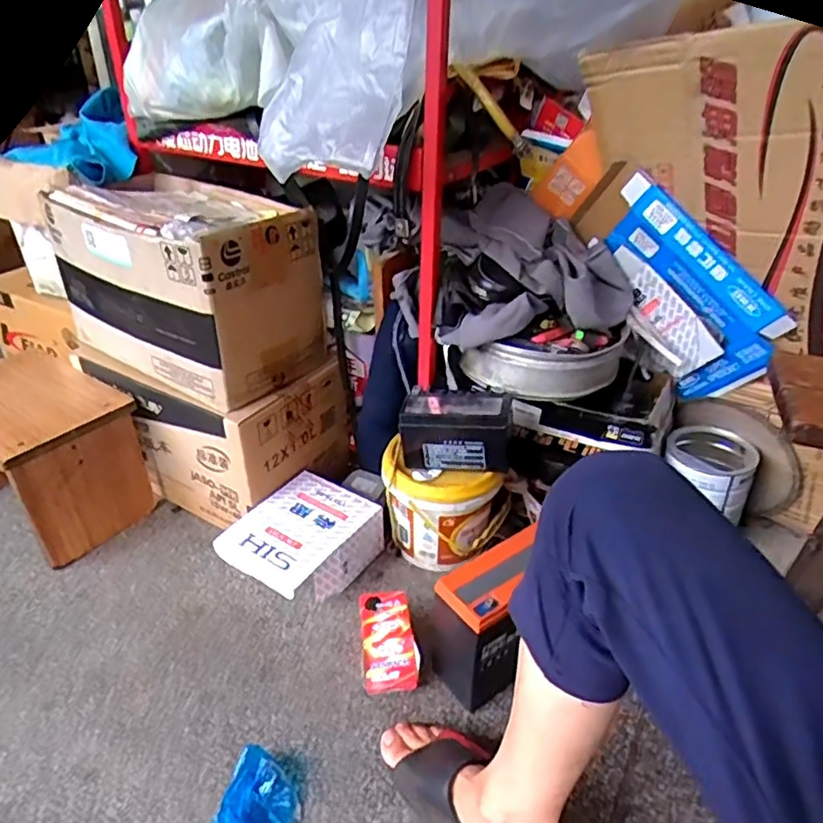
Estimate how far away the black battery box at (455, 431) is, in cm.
87.6
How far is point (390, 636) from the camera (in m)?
0.77
